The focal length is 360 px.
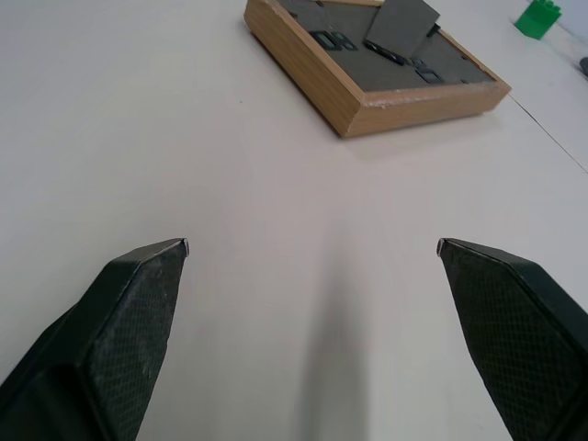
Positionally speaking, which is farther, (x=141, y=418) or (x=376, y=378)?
(x=376, y=378)

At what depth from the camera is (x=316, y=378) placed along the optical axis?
0.115m

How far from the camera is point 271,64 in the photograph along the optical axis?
22.4cm

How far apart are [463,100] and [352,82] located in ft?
0.336

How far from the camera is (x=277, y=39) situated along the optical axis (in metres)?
0.211

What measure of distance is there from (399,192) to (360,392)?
10.5 cm

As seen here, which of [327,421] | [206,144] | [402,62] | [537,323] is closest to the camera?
[537,323]

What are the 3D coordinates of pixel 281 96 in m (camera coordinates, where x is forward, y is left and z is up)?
(0.207, 0.005, 0.071)

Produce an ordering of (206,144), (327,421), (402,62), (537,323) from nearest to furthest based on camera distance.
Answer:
(537,323), (327,421), (206,144), (402,62)

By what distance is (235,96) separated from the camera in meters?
0.192

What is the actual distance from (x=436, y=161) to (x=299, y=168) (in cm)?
9.7

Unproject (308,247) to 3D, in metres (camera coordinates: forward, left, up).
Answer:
(0.145, -0.007, -0.011)

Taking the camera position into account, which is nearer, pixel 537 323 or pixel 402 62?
pixel 537 323

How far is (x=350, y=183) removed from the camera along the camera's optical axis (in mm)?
179

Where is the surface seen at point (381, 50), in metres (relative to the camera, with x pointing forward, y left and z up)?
(0.231, -0.059, 0.109)

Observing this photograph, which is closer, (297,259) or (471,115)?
(297,259)

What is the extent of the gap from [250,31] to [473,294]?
0.734 ft

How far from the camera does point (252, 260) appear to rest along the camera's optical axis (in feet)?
0.435

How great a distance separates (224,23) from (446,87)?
15.0 centimetres

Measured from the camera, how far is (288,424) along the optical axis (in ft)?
0.342

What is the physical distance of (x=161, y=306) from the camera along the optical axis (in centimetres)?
8.0

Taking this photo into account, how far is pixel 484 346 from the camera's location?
0.255ft

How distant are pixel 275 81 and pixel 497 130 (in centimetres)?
18.4
